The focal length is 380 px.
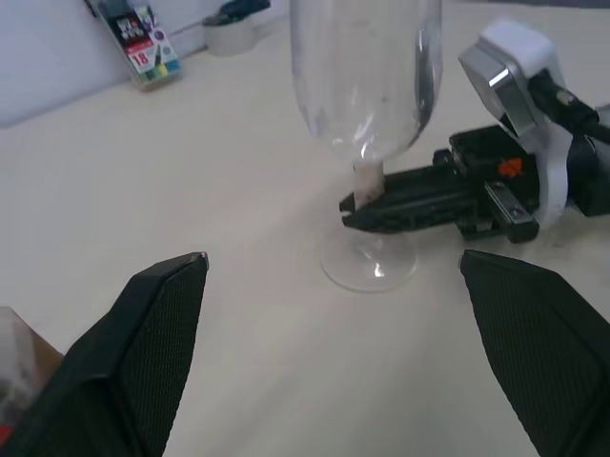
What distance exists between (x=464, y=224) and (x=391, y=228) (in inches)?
1.77

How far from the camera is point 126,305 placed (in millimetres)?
69

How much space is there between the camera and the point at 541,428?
0.070 metres

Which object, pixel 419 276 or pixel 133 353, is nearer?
pixel 133 353

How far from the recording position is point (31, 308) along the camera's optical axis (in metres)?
0.261

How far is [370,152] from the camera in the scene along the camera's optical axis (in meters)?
0.177

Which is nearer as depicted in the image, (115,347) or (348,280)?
(115,347)

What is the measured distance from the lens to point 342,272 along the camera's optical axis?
0.253 meters

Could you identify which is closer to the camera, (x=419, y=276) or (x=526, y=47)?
(x=526, y=47)

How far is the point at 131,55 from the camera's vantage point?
0.501m

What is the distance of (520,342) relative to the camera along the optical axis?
0.076 meters

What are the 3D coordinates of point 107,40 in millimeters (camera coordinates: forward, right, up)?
(543, -289, 278)

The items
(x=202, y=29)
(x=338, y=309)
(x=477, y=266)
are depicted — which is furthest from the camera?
(x=202, y=29)

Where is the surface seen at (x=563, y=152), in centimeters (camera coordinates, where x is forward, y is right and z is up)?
(17.9, 12.4, 3.7)

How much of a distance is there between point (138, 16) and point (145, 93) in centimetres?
9.9

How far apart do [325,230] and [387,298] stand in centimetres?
7.4

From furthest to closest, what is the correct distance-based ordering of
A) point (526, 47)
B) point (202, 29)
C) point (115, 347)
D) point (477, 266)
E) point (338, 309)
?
1. point (202, 29)
2. point (338, 309)
3. point (526, 47)
4. point (477, 266)
5. point (115, 347)

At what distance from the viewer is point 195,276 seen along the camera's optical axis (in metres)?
0.094

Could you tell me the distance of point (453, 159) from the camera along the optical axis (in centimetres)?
23.2

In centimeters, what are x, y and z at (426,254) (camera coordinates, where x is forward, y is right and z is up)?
(25.4, 8.2, -1.7)

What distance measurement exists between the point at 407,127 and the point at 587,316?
120 millimetres

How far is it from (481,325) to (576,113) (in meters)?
0.105

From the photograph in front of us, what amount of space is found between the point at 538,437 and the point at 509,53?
151 mm
